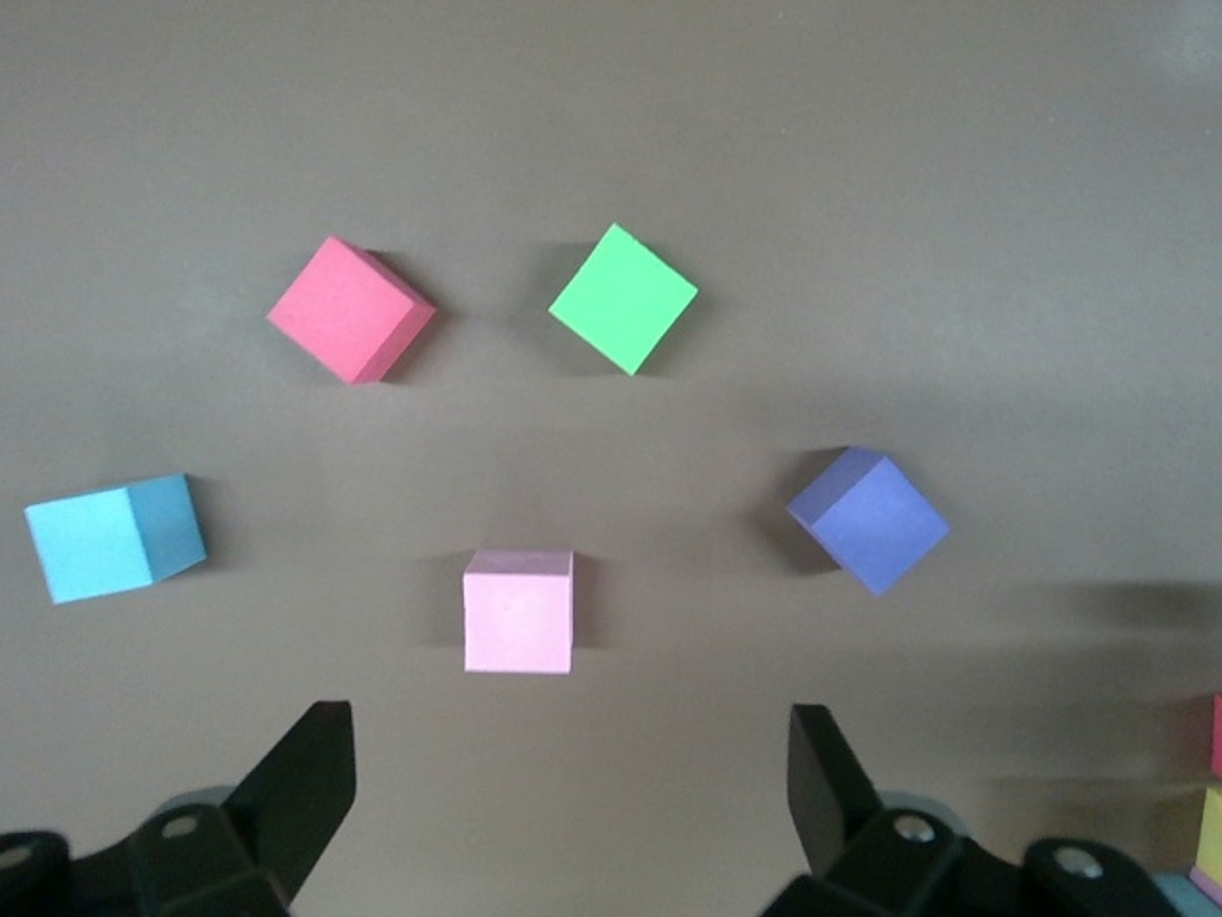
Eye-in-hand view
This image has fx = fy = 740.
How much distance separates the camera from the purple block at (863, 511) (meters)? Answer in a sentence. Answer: The purple block at (863, 511) sits 0.43 m from the camera.
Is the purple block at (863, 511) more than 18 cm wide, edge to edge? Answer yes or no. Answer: No
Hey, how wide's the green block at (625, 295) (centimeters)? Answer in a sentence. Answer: In reality, the green block at (625, 295) is 6 cm wide.
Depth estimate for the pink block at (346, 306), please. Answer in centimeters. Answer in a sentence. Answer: The camera sees the pink block at (346, 306) at a depth of 41 cm.
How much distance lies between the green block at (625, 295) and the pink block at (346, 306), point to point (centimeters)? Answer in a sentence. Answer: Going straight from the green block at (625, 295) to the pink block at (346, 306) covers 16 cm.
